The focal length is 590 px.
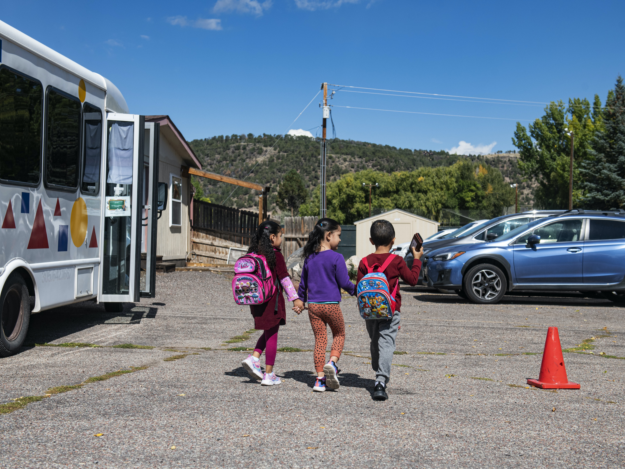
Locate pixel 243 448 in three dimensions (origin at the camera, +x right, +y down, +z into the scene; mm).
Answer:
(-397, 1223, 3404)

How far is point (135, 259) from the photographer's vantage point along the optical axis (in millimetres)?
8213

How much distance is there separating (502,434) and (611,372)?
276 centimetres

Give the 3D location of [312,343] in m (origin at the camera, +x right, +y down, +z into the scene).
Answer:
(0.00, 1.37, 7.44)

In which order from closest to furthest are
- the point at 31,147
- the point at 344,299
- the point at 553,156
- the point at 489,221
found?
the point at 31,147
the point at 344,299
the point at 489,221
the point at 553,156

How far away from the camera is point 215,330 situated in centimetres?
839

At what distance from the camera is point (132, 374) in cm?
528

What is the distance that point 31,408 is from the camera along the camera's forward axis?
4.11m

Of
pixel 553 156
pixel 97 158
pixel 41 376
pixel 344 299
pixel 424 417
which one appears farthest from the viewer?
pixel 553 156

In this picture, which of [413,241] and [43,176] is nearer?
[413,241]

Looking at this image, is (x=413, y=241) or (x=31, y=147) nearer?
(x=413, y=241)

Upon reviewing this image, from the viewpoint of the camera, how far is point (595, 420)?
418 centimetres

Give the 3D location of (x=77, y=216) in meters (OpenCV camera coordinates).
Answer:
(-2.98, -0.23, 7.52)

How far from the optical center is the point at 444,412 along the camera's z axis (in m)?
4.29

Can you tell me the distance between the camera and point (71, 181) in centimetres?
729

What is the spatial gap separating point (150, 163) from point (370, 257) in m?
4.86

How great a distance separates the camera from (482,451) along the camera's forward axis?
136 inches

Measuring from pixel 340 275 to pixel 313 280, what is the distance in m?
0.22

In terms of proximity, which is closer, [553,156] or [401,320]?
[401,320]

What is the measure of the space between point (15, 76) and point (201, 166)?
14.1 meters

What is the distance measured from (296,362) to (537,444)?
9.92ft

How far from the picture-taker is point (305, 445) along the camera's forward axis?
137 inches

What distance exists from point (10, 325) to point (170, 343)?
179cm
